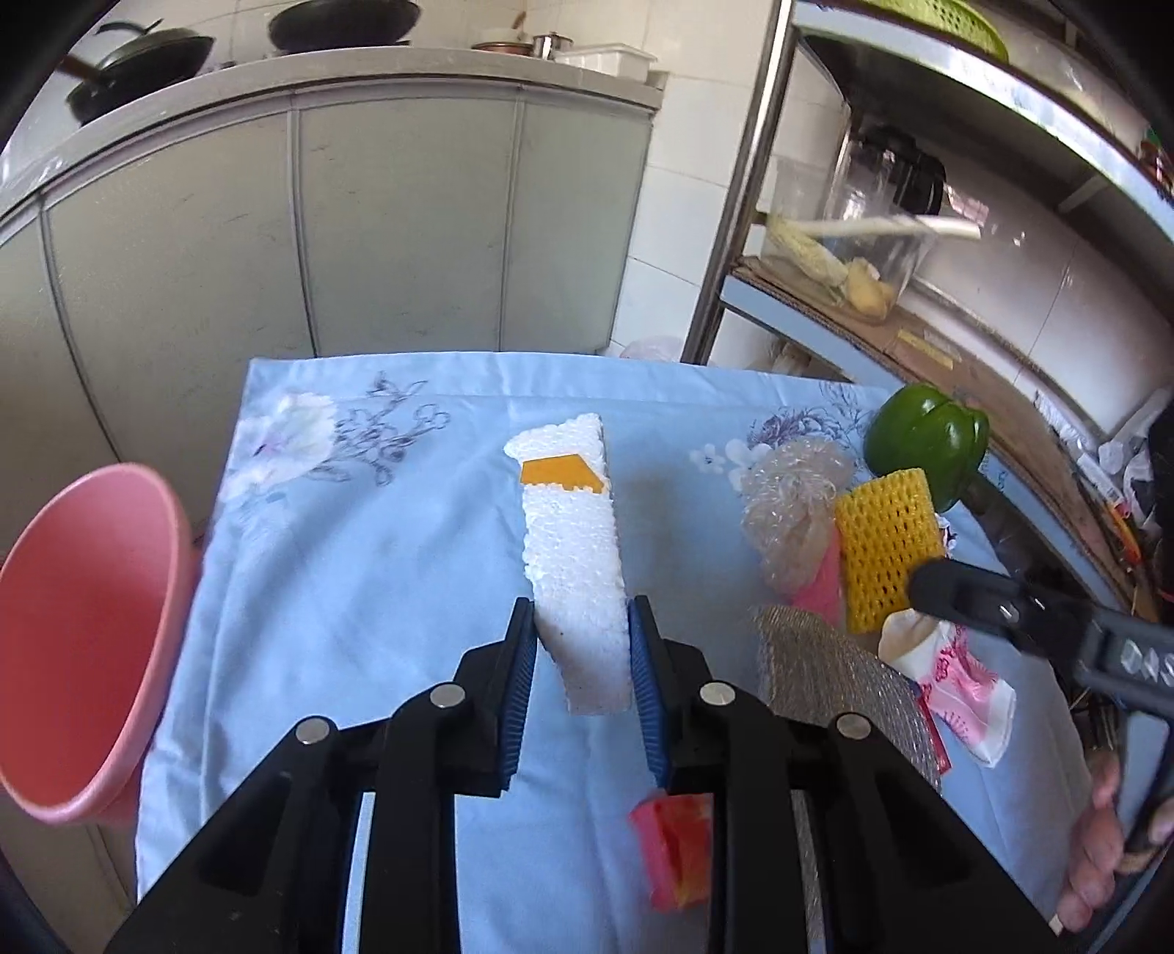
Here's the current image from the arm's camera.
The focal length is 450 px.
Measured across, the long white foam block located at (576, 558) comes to 27 mm.
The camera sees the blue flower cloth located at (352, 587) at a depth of 172 mm.
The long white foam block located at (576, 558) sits 127 mm from the camera.
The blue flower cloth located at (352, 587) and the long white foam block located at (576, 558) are 107 mm apart.
